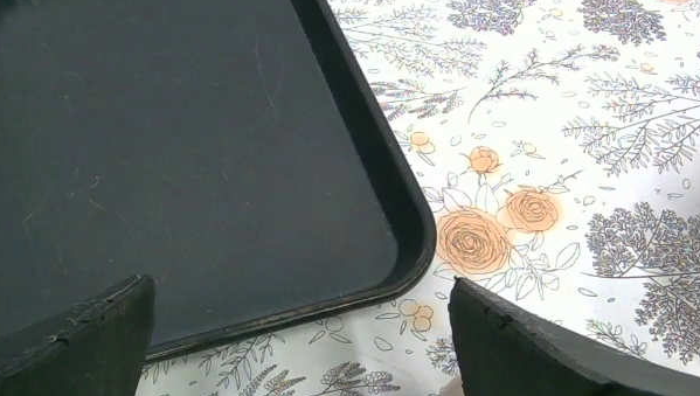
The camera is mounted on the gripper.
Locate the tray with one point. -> column 159, row 139
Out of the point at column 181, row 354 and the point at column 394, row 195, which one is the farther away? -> The point at column 394, row 195.
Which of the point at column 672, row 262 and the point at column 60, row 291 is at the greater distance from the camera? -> The point at column 672, row 262.
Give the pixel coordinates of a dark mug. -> No dark mug visible.
